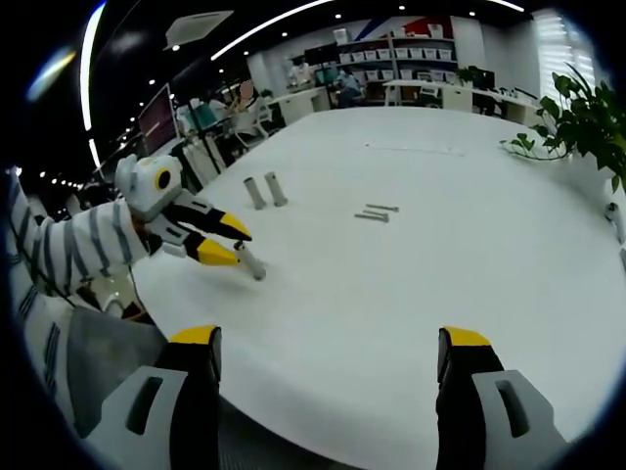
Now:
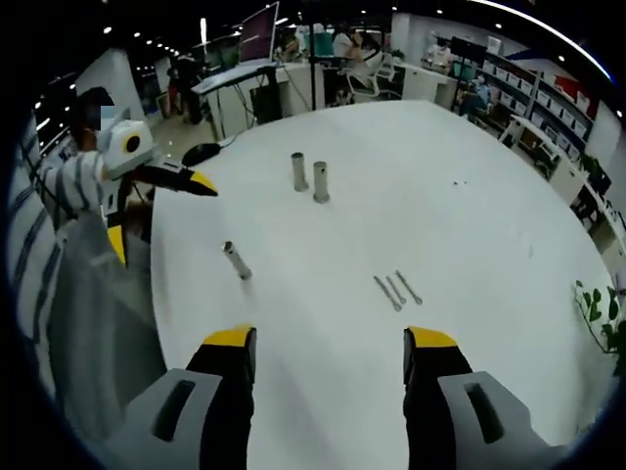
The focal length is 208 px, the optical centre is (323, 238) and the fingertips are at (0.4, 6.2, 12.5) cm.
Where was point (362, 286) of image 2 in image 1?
[351, 229]
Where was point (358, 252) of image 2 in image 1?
[332, 212]
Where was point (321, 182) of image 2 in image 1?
[276, 189]
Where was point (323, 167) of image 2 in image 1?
[273, 175]
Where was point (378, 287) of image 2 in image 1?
[362, 219]
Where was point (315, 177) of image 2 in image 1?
[270, 187]
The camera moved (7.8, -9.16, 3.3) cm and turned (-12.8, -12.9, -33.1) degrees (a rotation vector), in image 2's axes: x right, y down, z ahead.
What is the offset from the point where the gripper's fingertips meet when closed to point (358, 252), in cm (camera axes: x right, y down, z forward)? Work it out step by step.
In image 1: (332, 212)
Lens distortion: small
With the camera's turn undone = (332, 212) rotated by (12.8, 12.9, 33.1) degrees = (408, 187)
Shift in y = 187 - 252 = -65 px
Pixels from centre = 187 - 238 = -51 px
Depth = (focal length * move down - pixels from centre * move ahead) / shift = (208 * (-9.16) - (-51) * 3.3) / (-65) = (-1905.28 - (-168.3)) / (-65) = -1736.98 / (-65) = 26.7 cm
Right of the camera = (x - centre x) * depth / focal length = (358 - 323) * 26.7 / 208 = 4.5 cm
Down from the camera = (y - centre y) * depth / focal length = (252 - 238) * 26.7 / 208 = 1.8 cm
Offset = (right, down, depth) - fingertips = (4.5, 1.8, 26.7) - (0.4, 6.2, 12.5) = (4.1, -4.4, 14.2) cm
Between the fingers? no
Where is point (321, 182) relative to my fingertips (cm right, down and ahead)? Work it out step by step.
In image 1: (276, 189)
Lens distortion: small
With the camera's turn undone = (276, 189) rotated by (12.8, 12.9, 33.1) degrees = (370, 133)
Shift in x = 370 - 321 = 49 px
Pixels from centre = 370 - 323 = 47 px
Depth = (focal length * move right - pixels from centre * move ahead) / shift = (208 * 7.8 - 47 * 3.3) / 49 = (1622.4 - 155.1) / 49 = 1467.3 / 49 = 29.9 cm
Right of the camera: about -0.3 cm
Down from the camera: about -8.3 cm
Offset = (right, down, depth) - fingertips = (-0.3, -8.3, 29.9) - (0.4, 6.2, 12.5) = (-0.7, -14.5, 17.4) cm
Between the fingers? no
